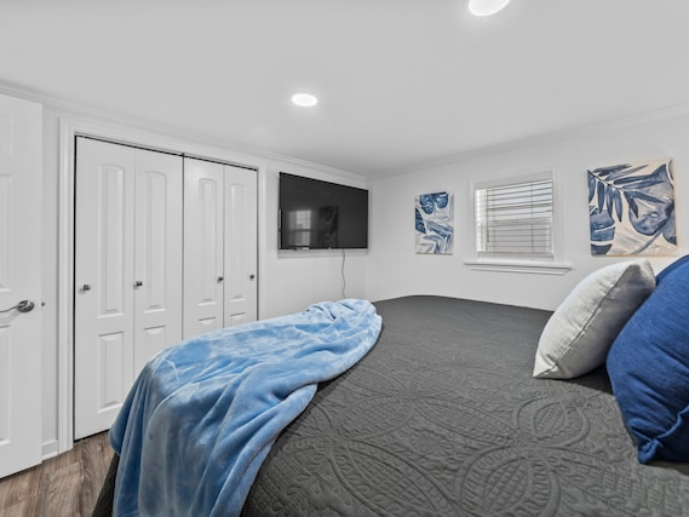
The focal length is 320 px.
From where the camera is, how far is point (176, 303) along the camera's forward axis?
9.12ft

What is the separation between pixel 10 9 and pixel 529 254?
3.76 metres

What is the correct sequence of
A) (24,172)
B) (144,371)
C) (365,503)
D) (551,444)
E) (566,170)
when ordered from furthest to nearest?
(566,170), (24,172), (144,371), (551,444), (365,503)

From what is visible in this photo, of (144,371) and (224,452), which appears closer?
(224,452)

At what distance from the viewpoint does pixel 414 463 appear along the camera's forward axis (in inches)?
28.7

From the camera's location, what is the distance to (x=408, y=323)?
2.06 m

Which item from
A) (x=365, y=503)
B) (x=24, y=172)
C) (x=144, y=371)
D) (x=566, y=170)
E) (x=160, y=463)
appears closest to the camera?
(x=365, y=503)

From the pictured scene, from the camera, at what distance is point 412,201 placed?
13.1 ft

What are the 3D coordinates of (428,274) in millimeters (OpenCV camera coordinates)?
(999, 188, 3843)

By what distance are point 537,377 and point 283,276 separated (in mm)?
2818

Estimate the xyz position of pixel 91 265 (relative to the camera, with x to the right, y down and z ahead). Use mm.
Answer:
(-1849, 54, 2378)

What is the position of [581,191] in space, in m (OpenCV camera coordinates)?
(2.03, -0.57, 2.75)

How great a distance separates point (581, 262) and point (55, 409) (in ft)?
13.6

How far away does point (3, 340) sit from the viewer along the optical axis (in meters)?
1.95

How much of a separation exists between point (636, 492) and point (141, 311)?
2.95m

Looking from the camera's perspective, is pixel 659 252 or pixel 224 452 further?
pixel 659 252

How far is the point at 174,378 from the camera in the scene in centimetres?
119

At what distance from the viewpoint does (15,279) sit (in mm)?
1986

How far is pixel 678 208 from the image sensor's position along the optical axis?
2.31 meters

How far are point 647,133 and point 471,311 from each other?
190cm

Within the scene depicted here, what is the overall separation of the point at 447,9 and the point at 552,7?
45cm

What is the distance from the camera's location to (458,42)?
1.62 meters
